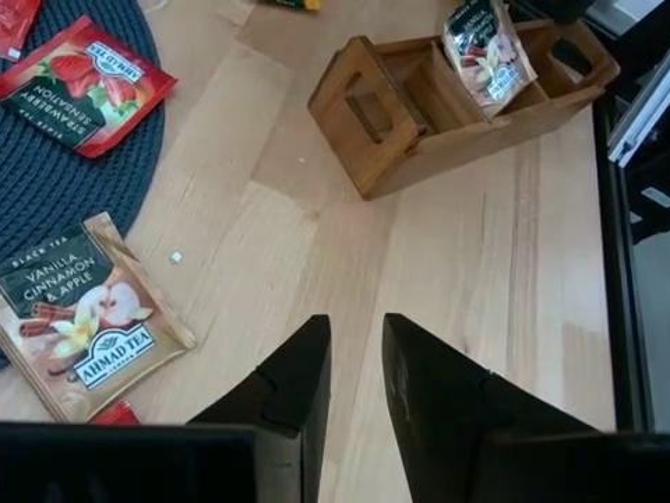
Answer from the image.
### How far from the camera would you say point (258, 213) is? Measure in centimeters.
About 25.3cm

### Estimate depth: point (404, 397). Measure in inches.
About 3.4in

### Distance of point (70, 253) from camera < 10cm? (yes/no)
No

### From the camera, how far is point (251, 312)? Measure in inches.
About 9.0in

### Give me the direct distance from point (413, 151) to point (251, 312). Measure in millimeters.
About 126mm

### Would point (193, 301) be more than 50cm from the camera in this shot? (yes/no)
No

